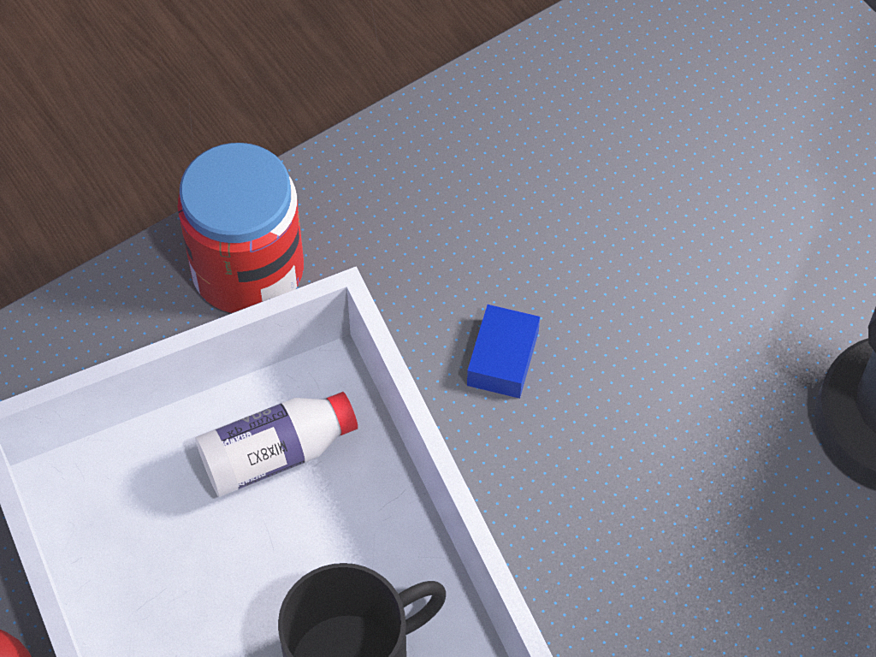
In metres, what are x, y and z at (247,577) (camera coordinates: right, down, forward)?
(-0.137, 0.179, 1.355)

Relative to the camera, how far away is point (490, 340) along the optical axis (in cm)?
142.7

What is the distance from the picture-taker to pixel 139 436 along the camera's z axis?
4.625 feet

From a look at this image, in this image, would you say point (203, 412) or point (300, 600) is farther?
point (203, 412)

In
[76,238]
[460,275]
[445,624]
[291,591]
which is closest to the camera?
[291,591]

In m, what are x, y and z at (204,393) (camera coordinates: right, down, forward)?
(-0.177, 0.050, 1.428)

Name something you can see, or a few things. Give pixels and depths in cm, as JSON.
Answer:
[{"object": "block", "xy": [503, 351], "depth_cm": 142.2}, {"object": "bottle", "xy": [273, 440], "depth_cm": 135.9}]

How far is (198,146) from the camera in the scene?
2.638m

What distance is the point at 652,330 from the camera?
1.460m

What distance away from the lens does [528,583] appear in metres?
1.357

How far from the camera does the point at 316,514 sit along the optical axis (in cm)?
137.9

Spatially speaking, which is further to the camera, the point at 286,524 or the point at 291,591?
the point at 286,524

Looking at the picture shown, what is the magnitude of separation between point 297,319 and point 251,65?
4.493 feet

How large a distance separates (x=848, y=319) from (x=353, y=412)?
1.300 ft

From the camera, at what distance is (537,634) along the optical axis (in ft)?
4.130

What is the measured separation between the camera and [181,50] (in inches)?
107.10

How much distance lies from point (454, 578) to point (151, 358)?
0.886ft

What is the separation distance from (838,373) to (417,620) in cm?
36.8
